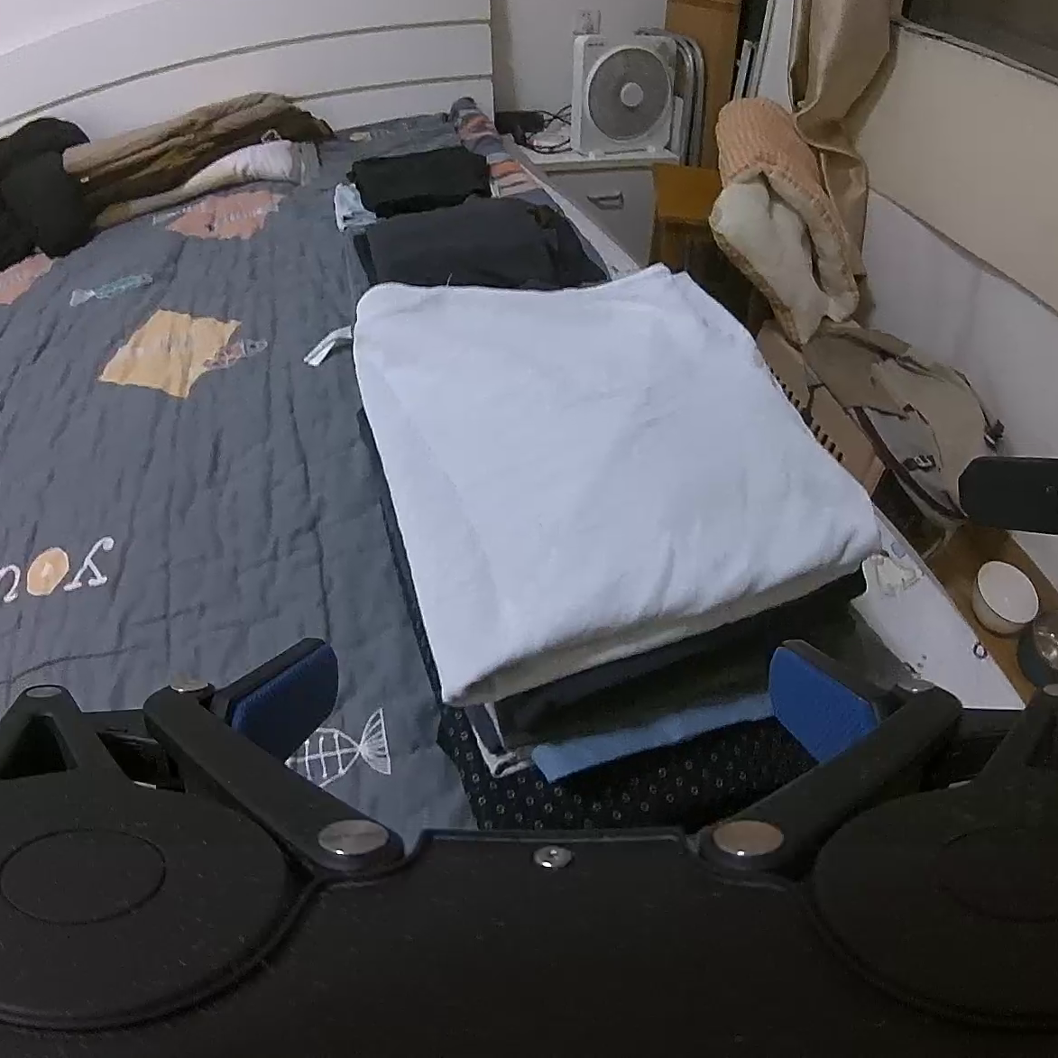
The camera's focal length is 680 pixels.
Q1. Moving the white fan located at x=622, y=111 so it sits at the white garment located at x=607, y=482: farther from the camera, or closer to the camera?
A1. Closer.

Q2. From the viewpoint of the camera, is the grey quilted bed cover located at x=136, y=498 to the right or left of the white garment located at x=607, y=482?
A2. Left.

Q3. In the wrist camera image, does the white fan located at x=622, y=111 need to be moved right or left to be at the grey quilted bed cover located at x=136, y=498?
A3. Left.

